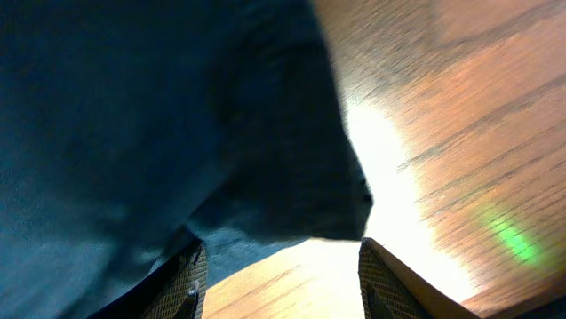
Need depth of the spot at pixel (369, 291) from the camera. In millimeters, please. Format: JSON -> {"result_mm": 81}
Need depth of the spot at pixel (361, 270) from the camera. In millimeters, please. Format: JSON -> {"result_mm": 90}
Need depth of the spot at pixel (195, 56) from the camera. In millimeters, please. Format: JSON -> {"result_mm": 65}
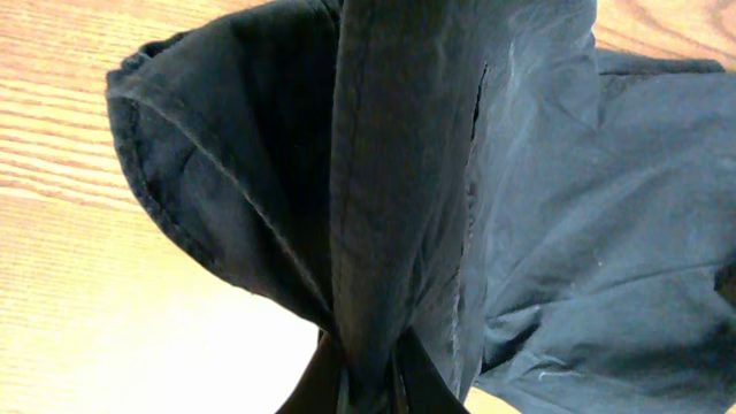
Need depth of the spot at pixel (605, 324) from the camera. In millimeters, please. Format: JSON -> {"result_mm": 290}
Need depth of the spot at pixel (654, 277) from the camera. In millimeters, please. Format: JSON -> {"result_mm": 300}
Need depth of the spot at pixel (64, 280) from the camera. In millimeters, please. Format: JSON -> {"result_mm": 259}
